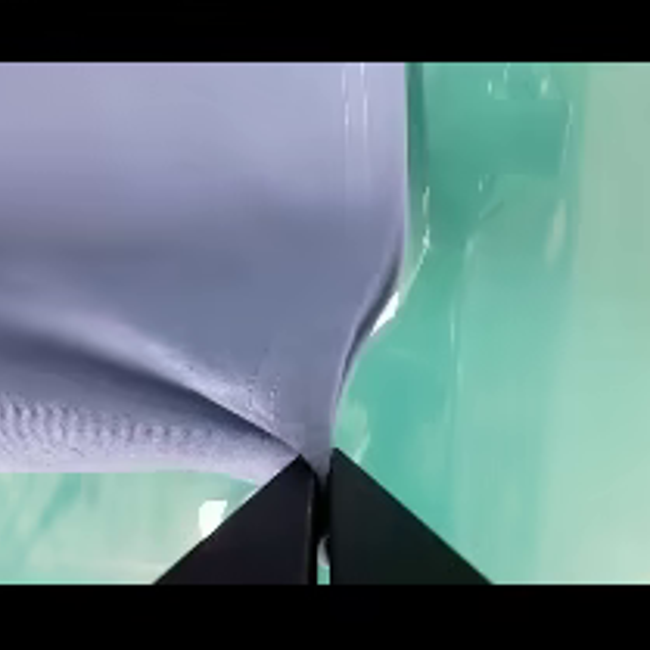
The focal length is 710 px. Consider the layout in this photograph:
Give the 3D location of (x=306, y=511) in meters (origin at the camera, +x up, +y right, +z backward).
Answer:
(-0.034, -0.003, -0.128)

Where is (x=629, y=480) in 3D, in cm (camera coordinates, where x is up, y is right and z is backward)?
(-6.9, 13.4, -32.1)

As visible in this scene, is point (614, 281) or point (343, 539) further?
point (614, 281)

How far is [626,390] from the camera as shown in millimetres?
304

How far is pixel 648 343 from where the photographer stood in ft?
0.966

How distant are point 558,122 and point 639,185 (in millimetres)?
38

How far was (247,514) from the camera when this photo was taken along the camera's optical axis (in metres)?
0.124

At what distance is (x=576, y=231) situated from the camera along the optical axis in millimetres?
281

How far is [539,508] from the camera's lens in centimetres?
33.2

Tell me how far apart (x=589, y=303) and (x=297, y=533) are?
21.0cm

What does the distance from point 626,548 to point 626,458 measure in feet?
0.164

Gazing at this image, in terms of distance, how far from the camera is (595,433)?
31.3cm

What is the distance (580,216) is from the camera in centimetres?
27.7

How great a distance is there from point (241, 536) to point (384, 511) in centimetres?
2.8

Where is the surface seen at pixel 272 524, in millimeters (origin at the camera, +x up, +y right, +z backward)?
(-34, -9, -121)

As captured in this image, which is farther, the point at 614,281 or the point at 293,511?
the point at 614,281

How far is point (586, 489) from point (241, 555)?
0.255 m

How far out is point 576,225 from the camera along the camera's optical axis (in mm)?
280

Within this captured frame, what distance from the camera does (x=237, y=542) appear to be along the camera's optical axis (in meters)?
0.113

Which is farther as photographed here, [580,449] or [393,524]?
[580,449]

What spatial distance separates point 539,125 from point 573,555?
0.199m
